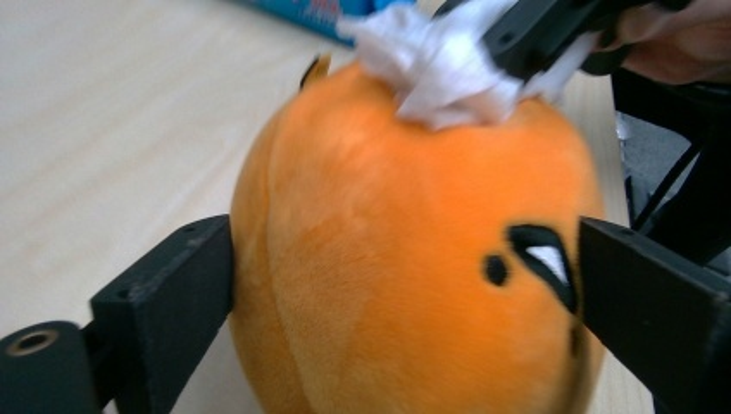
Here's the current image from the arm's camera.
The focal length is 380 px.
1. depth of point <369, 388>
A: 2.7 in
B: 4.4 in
A: 2.7 in
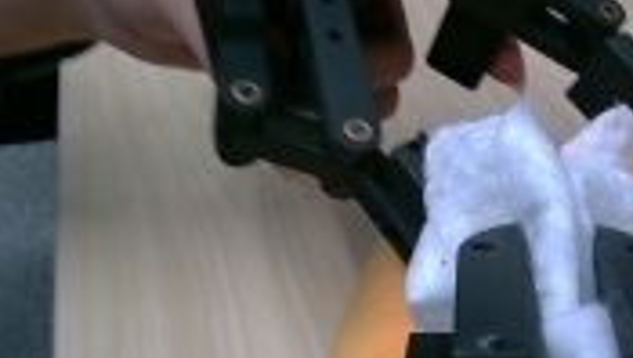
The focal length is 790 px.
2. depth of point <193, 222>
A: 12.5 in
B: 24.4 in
A: 12.5 in
